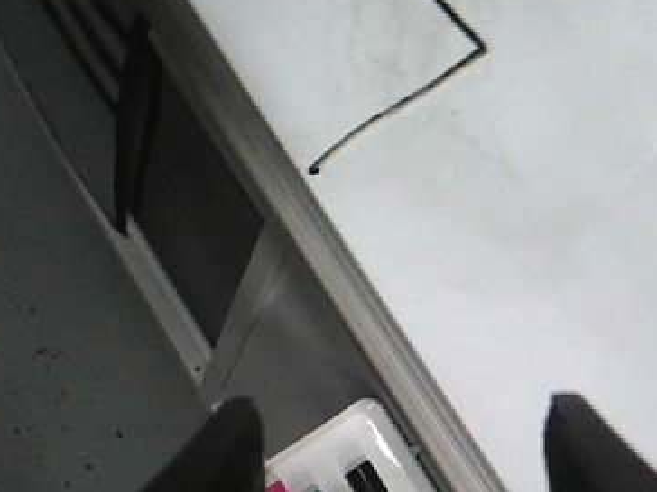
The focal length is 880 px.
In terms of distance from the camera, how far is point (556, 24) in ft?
1.011

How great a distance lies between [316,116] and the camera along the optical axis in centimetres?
36.0

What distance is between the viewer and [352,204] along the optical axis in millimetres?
355

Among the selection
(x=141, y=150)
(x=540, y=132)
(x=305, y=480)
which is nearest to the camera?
(x=540, y=132)

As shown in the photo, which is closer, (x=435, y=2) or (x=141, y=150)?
(x=435, y=2)

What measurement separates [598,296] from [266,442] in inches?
16.71

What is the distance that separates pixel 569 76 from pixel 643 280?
0.251 feet

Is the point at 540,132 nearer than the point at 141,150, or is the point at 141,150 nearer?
the point at 540,132

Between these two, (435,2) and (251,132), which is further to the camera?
(251,132)

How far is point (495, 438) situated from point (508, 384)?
0.022 meters

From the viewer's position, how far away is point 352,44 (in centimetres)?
35.1

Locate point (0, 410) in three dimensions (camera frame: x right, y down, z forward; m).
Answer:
(-0.385, 0.194, 1.107)

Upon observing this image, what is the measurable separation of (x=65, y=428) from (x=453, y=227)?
2.920 feet

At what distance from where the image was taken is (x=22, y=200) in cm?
122.1

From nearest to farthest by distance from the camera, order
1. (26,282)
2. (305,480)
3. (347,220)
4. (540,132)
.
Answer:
(540,132) < (347,220) < (305,480) < (26,282)

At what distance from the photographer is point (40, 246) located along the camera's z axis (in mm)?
1201

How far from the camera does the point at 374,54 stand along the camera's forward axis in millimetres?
346

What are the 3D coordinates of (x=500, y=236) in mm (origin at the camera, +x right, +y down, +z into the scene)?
(64, -3, 324)

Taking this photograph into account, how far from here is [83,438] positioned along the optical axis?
1.114 metres

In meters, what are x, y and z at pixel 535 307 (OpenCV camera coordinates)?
(0.076, 0.023, 0.319)

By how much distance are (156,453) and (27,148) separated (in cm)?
45.2

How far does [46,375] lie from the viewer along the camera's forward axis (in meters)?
1.134

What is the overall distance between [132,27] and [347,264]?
25.1 cm
